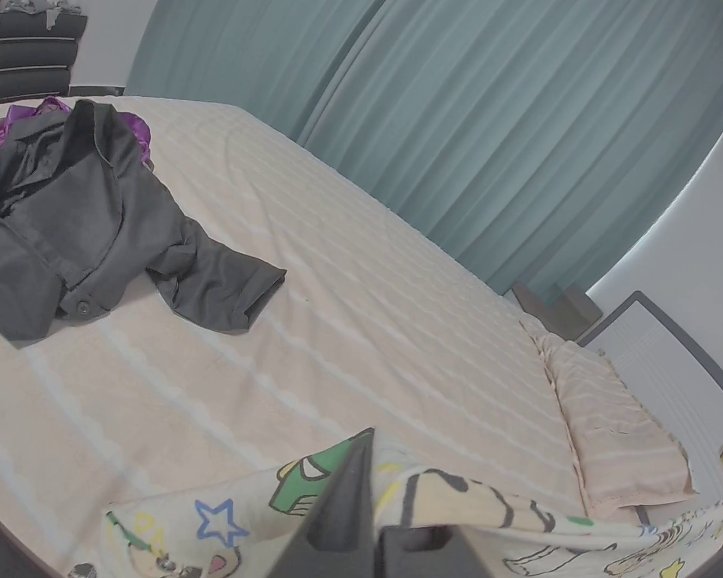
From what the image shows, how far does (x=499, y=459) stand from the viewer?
0.38 m

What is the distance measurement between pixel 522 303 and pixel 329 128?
1331 mm

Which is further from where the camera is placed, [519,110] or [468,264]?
[468,264]

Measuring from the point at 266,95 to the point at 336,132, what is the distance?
19.07 inches

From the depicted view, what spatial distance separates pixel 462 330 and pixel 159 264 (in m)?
0.61

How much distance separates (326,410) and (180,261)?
234 millimetres

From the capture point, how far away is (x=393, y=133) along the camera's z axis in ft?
4.08

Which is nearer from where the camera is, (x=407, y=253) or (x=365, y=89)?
(x=407, y=253)

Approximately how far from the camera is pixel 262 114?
138.1cm

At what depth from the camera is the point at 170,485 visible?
0.544 feet

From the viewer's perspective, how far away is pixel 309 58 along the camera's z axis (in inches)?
46.49

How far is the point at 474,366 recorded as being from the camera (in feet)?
1.82

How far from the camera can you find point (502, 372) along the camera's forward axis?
0.61 meters

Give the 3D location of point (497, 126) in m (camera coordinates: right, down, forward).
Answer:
(0.615, -0.749, 1.104)

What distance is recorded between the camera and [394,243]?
837mm

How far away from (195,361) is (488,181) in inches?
53.92

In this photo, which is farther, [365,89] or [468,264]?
[468,264]

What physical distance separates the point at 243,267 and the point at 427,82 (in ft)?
4.14

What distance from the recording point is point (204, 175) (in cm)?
51.7

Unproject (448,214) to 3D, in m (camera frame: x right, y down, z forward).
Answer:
(0.429, -0.371, 1.346)

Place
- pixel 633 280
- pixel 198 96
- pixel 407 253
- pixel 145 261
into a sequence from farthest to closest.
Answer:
pixel 198 96 → pixel 633 280 → pixel 407 253 → pixel 145 261

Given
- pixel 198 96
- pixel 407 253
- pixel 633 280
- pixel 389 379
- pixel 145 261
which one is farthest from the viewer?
pixel 198 96

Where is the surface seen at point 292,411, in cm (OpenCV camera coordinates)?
(-7.1, 12.5, 27.2)
